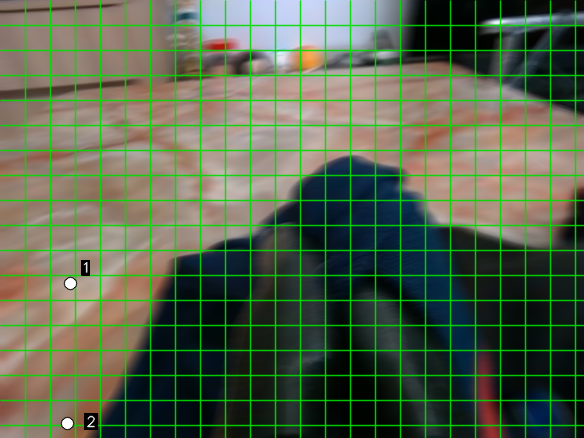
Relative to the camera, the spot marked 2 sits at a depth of 18.9 cm.
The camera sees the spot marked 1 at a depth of 27.7 cm.
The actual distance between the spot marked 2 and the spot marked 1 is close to 11.7 cm.
